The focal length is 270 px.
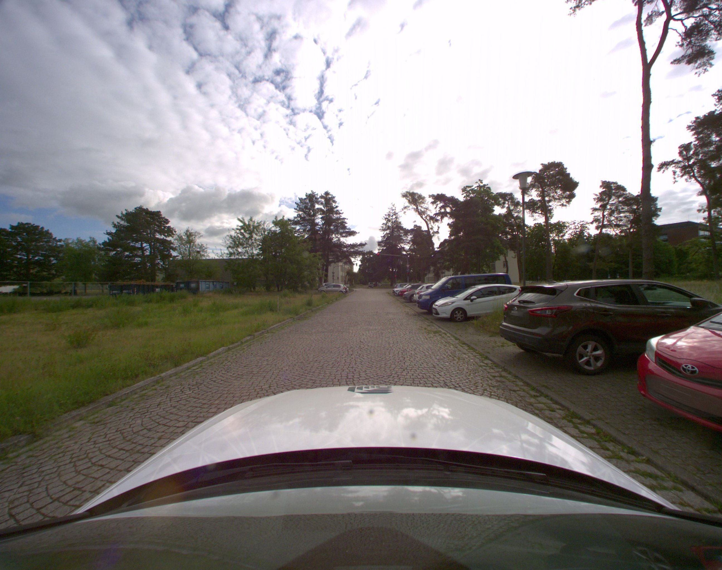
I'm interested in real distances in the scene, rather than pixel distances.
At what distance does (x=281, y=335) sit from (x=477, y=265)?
155 feet

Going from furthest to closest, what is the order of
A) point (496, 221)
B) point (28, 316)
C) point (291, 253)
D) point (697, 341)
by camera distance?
1. point (496, 221)
2. point (291, 253)
3. point (28, 316)
4. point (697, 341)

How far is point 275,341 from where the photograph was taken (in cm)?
747

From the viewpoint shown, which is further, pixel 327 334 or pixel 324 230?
pixel 324 230

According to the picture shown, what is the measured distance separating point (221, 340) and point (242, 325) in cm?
284

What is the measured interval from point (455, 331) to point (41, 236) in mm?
94768

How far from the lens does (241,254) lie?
3526 centimetres

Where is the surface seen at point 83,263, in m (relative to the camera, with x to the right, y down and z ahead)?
(-64.38, -4.44, 61.49)

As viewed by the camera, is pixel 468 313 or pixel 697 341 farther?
pixel 468 313

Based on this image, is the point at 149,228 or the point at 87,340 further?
the point at 149,228

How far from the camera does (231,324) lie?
998 centimetres

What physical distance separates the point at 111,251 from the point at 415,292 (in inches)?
2477

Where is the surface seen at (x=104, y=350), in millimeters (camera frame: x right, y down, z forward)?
(-6234, 1582, 6442)

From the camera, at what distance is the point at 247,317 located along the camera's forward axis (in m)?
11.4

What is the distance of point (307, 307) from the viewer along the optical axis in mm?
15513

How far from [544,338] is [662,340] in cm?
155

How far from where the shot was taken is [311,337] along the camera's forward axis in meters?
7.89

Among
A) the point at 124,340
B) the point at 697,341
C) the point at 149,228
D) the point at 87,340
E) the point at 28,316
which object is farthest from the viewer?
the point at 149,228

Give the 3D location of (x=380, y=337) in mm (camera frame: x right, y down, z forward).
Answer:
(420, 1493, 7611)

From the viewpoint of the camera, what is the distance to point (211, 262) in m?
63.1

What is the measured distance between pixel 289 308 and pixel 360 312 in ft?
12.3

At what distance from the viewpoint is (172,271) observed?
2268 inches

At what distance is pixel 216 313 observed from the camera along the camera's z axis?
39.4 feet
